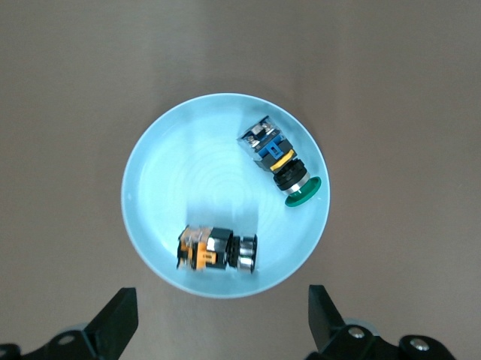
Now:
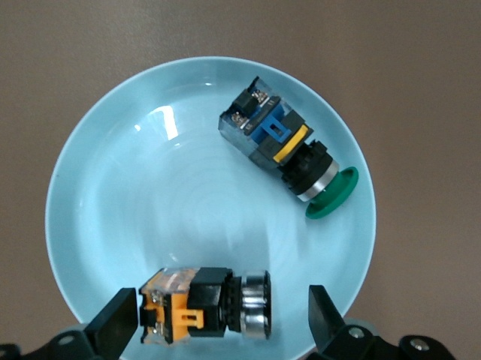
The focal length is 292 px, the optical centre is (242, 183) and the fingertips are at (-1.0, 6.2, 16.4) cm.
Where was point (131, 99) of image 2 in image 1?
[182, 113]
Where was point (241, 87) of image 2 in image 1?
[255, 114]
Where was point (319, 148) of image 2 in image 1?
[299, 164]
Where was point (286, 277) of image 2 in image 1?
[267, 239]
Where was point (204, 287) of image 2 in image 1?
[217, 240]
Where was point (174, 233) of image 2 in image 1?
[198, 203]
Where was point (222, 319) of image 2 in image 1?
[226, 259]
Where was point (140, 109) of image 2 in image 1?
[187, 119]
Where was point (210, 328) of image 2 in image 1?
[219, 263]
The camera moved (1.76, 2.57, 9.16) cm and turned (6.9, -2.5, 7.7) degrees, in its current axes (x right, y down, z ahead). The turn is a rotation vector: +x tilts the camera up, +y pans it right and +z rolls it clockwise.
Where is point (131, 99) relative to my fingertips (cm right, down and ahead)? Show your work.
Match in image 1: (182, 113)
Lens distortion: small
With the camera's turn undone = (182, 113) rotated by (-6.9, 2.5, -7.7) degrees = (190, 157)
Parallax in x = 190 - 131 = 59 px
Pixels from centre = 190 - 242 = -52 px
Depth = (focal length × move right - pixels from centre × move ahead) / parallax = (292 × 1.76 - (-52) × 9.16) / 59 = (513.92 - (-476.32)) / 59 = 990.24 / 59 = 16.8 cm
Right of the camera = (x - centre x) × depth / focal length = (131 - 242) × 16.8 / 292 = -6.4 cm
Down from the camera = (y - centre y) × depth / focal length = (99 - 183) × 16.8 / 292 = -4.8 cm
From the fingertips = (right, down, depth) - fingertips = (-6.4, -4.8, 16.8) - (-1.0, 6.2, 16.4) = (-5.4, -11.0, 0.4) cm
Between the fingers? no
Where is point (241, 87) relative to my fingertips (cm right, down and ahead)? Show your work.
Match in image 1: (255, 114)
Lens distortion: small
With the camera's turn undone = (255, 114) rotated by (-6.9, 2.5, -7.7) degrees = (260, 148)
Parallax in y = 148 - 87 = 61 px
Pixels from centre = 148 - 183 = -35 px
Depth = (focal length × move down - pixels from centre × move ahead) / parallax = (292 × 2.57 - (-35) × 9.16) / 61 = (750.44 - (-320.6)) / 61 = 1071.04 / 61 = 17.6 cm
Right of the camera = (x - centre x) × depth / focal length = (241 - 242) × 17.6 / 292 = -0.1 cm
Down from the camera = (y - centre y) × depth / focal length = (87 - 183) × 17.6 / 292 = -5.8 cm
From the fingertips = (right, down, depth) - fingertips = (-0.1, -5.8, 17.6) - (-1.0, 6.2, 16.4) = (0.9, -12.0, 1.2) cm
Between the fingers? no
